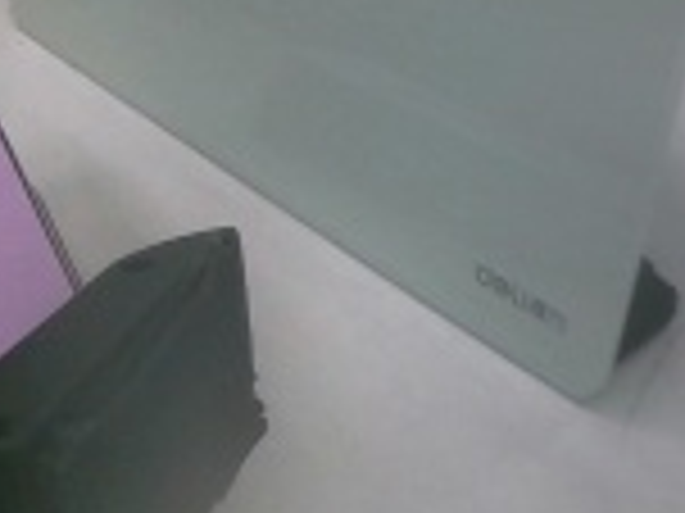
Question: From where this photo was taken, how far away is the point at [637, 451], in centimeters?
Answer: Maybe 17.1 cm.

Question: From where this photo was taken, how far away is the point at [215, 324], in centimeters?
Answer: Maybe 9.2 cm.

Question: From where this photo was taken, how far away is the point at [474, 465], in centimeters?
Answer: Maybe 17.8 cm.

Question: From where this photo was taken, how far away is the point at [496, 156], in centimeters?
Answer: Maybe 17.5 cm.

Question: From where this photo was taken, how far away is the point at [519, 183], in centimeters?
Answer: Maybe 17.3 cm.

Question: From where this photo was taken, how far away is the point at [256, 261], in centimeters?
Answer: Maybe 22.3 cm.

